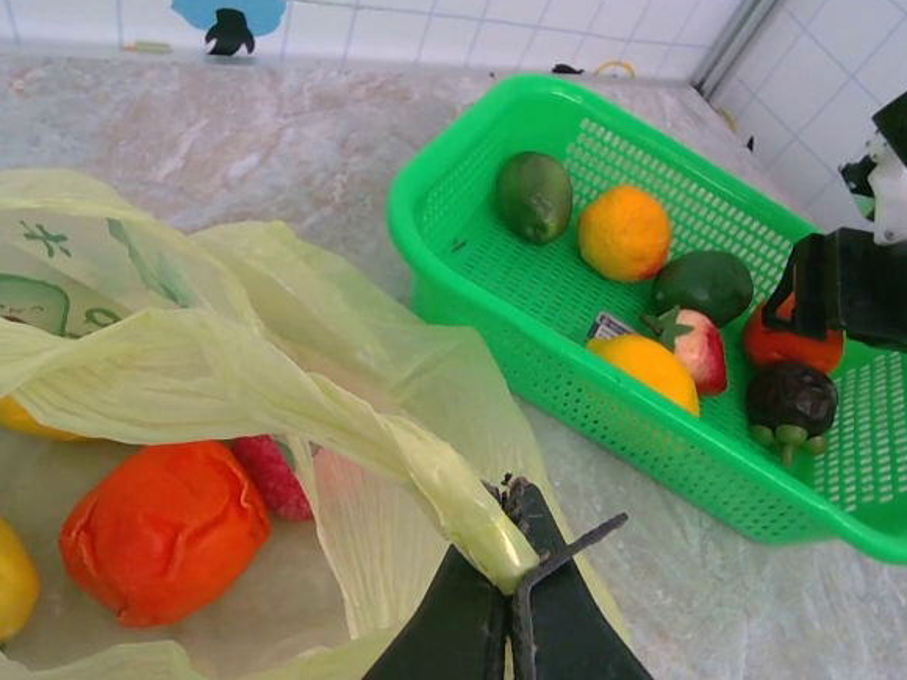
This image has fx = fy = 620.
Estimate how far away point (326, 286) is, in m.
0.315
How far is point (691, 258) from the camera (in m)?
0.477
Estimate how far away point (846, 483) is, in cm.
40.7
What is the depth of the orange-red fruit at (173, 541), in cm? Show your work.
Physical size: about 6.6 cm
Edges: (112, 470), (220, 596)
Size in pixels = sqrt((220 - 112)^2 + (596 - 470)^2) = 166 px
Distance from the camera = focal length * physical size / size in pixels = 620 * 6.6 / 166 = 24.7 cm
